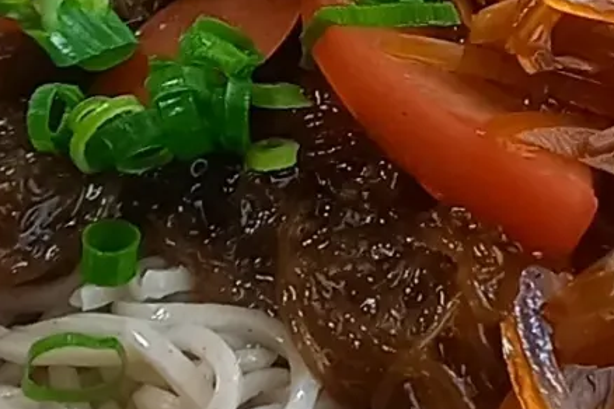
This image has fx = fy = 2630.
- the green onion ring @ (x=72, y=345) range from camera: 14.3in
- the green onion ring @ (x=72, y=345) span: 0.6in
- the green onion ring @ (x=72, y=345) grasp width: 0.4in
